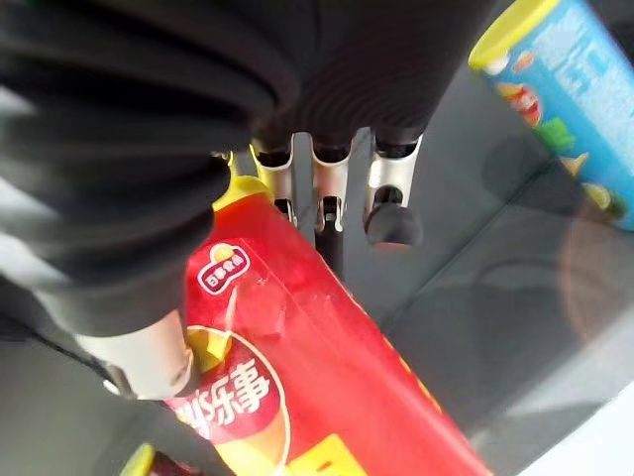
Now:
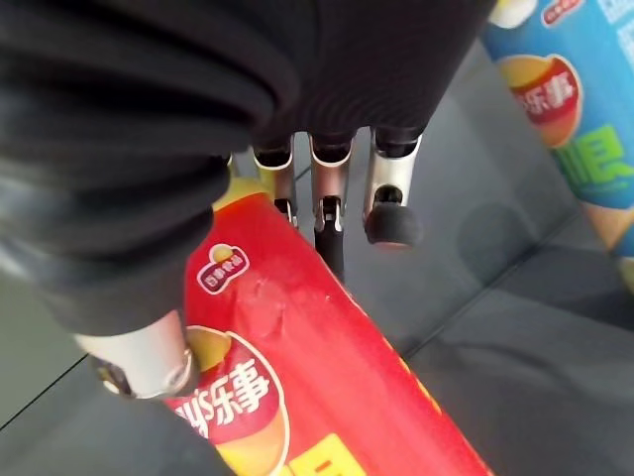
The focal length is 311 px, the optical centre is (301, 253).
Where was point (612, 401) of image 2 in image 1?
[609, 263]
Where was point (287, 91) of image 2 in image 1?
on the gripper
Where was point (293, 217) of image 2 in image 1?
on the gripper
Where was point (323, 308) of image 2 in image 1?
moved
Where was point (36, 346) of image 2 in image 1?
hidden
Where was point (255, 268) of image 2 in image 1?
moved
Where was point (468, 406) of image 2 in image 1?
[506, 281]
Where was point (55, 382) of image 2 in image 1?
hidden
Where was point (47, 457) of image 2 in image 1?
hidden
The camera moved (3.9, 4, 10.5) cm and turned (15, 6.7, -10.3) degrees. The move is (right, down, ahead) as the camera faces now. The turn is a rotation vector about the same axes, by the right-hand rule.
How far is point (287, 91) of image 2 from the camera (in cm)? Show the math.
In image 1: it moves with the camera, so can't triangulate
Depth ≈ 6.8 cm
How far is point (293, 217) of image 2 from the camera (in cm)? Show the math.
In image 1: it moves with the camera, so can't triangulate
Depth ≈ 16.1 cm
